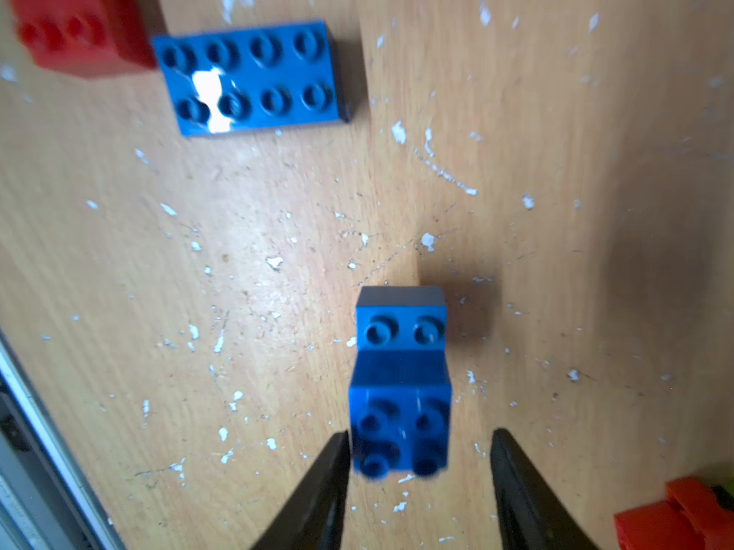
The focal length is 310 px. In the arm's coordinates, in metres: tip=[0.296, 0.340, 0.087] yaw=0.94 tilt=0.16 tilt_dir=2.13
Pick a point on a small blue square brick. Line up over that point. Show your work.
Small blue square brick: pixel (401, 429)
Where the gripper would land: (414, 448)
Gap right in the image ≈ -0.004 m
Gap up in the image ≈ 0.007 m
Image right, in the arm's axes = (cos(yaw), sin(yaw)) = (cos(0.94), sin(0.94)) = (0.590, 0.808)
Image up, in the arm's axes = (-sin(yaw), cos(yaw)) = (-0.808, 0.590)
Move = gap right * image right + gap up * image up = -0.004 * (0.590, 0.808) + 0.007 * (-0.808, 0.590) = (-0.008, 0.001) m
Target = tip + move = (0.296, 0.340) + (-0.008, 0.001) = (0.288, 0.341) m
Length of the move = sqrt((-0.008)^2 + 0.001^2) = 0.008 m
Already lined up (within 0.02 m)? 0.008 < 0.02, so yes
